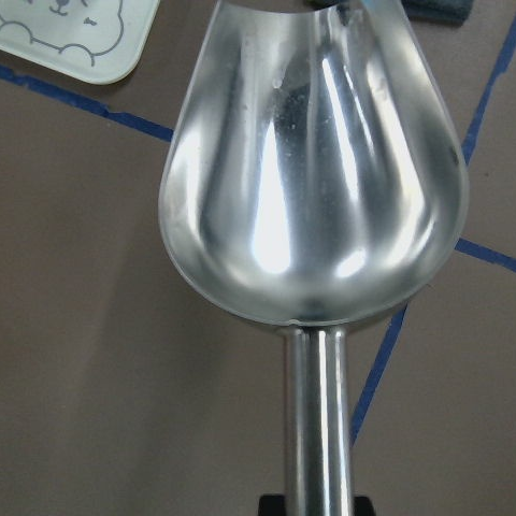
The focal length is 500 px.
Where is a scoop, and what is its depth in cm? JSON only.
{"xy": [313, 190], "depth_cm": 16.9}
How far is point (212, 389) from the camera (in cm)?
39.2
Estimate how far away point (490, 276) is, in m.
0.383
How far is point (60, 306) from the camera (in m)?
0.388
